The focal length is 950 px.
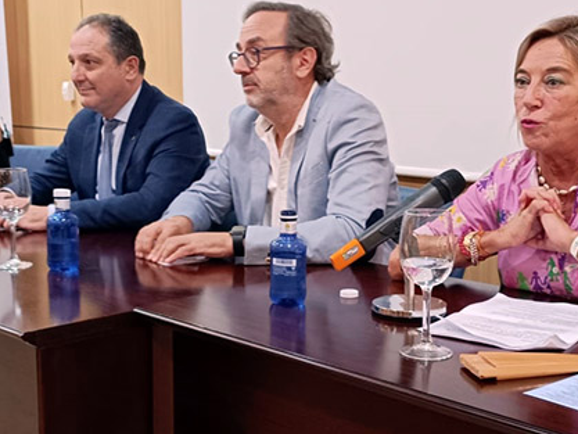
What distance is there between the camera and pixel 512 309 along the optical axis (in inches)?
62.5

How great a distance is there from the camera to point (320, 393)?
1.54 m

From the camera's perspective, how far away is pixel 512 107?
3007 millimetres

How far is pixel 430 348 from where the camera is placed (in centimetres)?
136

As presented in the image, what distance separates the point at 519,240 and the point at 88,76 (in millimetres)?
1542

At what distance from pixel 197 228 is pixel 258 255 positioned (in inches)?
17.9

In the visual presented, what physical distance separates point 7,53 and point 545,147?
4094 millimetres

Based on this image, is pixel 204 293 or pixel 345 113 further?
pixel 345 113

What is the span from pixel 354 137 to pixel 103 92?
95cm

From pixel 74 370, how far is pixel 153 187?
3.50 feet

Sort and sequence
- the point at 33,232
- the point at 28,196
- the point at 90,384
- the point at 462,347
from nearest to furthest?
the point at 462,347 < the point at 90,384 < the point at 28,196 < the point at 33,232

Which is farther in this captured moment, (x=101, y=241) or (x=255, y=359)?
(x=101, y=241)

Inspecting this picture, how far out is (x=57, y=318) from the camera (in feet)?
5.40

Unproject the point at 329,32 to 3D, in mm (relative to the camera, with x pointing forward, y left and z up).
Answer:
(2392, -102, 466)

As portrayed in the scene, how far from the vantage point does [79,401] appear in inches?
66.5

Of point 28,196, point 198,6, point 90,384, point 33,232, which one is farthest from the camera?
point 198,6

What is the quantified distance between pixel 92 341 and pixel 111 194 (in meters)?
1.29

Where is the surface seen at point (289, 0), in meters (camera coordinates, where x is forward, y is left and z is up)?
(3.71, 0.00, 0.85)

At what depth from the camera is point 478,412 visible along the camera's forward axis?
45.1 inches

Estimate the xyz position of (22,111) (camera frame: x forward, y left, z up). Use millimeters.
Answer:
(5417, 1491, 594)

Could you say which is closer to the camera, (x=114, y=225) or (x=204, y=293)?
(x=204, y=293)

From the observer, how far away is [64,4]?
503cm

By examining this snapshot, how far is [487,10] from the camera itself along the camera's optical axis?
3.04 m
